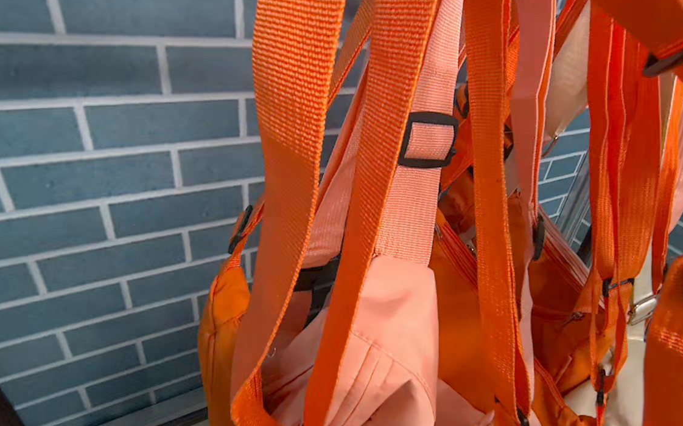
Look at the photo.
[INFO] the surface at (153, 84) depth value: 13.6 inches
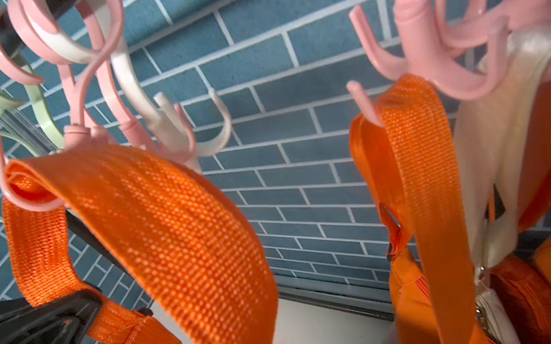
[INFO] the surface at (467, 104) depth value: 5.8 inches
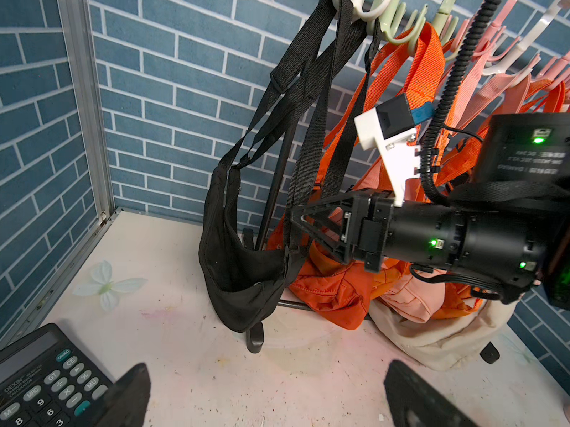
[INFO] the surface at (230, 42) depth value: 18.5 inches
